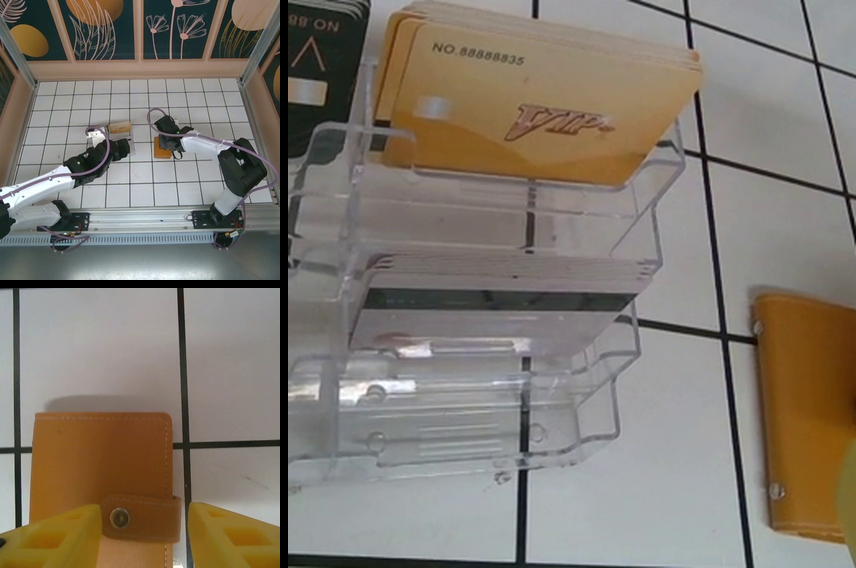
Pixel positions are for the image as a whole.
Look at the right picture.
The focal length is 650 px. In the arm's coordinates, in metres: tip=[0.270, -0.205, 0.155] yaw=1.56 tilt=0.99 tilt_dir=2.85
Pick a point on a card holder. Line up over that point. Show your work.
Card holder: at (819, 401)
Where the gripper would land: (347, 520)
Gap right in the picture ≈ 0.199 m
Gap up in the picture ≈ 0.051 m
Picture right, in the arm's axes = (cos(yaw), sin(yaw)) = (cos(1.56), sin(1.56)) = (0.011, 1.000)
Picture up, in the arm's axes = (-sin(yaw), cos(yaw)) = (-1.000, 0.011)
Move = gap right * picture right + gap up * picture up = 0.199 * (0.011, 1.000) + 0.051 * (-1.000, 0.011) = (-0.049, 0.200) m
Goal = tip + move = (0.270, -0.205) + (-0.049, 0.200) = (0.221, -0.005) m
Length of the move = sqrt((-0.049)^2 + 0.200^2) = 0.206 m
Lined up before the move (within 0.02 m)? 0.206 >= 0.02, so no
